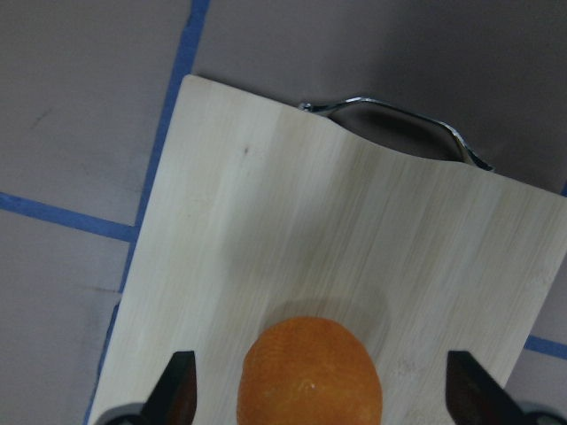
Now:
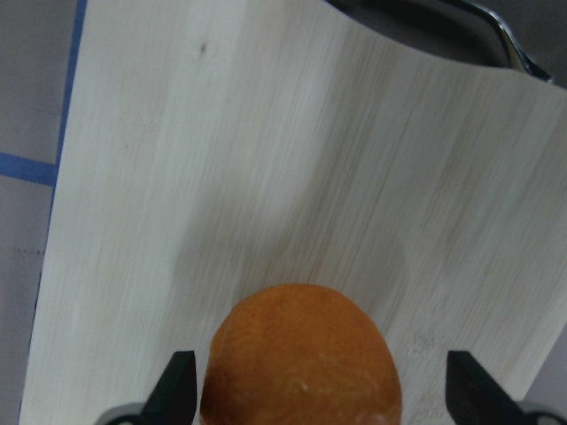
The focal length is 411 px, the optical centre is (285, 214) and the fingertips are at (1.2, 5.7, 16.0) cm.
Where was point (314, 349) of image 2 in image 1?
[319, 360]
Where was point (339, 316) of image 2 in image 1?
[338, 339]
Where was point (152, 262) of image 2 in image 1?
[201, 299]
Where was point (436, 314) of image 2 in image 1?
[415, 343]
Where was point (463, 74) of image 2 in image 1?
[427, 166]
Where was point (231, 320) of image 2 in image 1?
[260, 342]
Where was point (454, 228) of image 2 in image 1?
[426, 277]
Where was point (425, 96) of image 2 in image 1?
[401, 181]
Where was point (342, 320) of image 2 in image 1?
[339, 342]
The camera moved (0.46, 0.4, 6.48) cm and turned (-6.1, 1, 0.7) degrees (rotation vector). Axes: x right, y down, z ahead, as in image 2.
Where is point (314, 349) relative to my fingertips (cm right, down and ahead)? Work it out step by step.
Same point in image 1: (319, 360)
Lens distortion: small
With the camera's turn undone = (319, 360) rotated by (6.1, -1, -0.7) degrees = (312, 312)
Shift in y = 312 - 349 = -37 px
Pixels from centre = 312 - 214 = 98 px
Depth = (focal length * move down - pixels from centre * move ahead) / shift = (411 * 0.4 - 98 * 6.48) / (-37) = (164.4 - 635.04) / (-37) = -470.64 / (-37) = 12.7 cm
Right of the camera = (x - centre x) * depth / focal length = (314 - 285) * 12.7 / 411 = 0.9 cm
Down from the camera = (y - centre y) * depth / focal length = (349 - 214) * 12.7 / 411 = 4.2 cm
Offset = (right, down, depth) - fingertips = (0.9, 4.2, 12.7) - (1.2, 5.7, 16.0) = (-0.3, -1.5, -3.3) cm
Between the fingers? no
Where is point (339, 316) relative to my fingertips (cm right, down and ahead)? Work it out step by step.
Same point in image 1: (338, 339)
Lens distortion: small
With the camera's turn undone = (338, 339) rotated by (6.1, -1, -0.7) degrees = (331, 292)
Shift in y = 292 - 316 = -24 px
Pixels from centre = 292 - 214 = 78 px
Depth = (focal length * move down - pixels from centre * move ahead) / shift = (411 * 0.4 - 78 * 6.48) / (-24) = (164.4 - 505.44) / (-24) = -341.04 / (-24) = 14.2 cm
Right of the camera = (x - centre x) * depth / focal length = (339 - 285) * 14.2 / 411 = 1.9 cm
Down from the camera = (y - centre y) * depth / focal length = (316 - 214) * 14.2 / 411 = 3.5 cm
Offset = (right, down, depth) - fingertips = (1.9, 3.5, 14.2) - (1.2, 5.7, 16.0) = (0.7, -2.2, -1.8) cm
Between the fingers? no
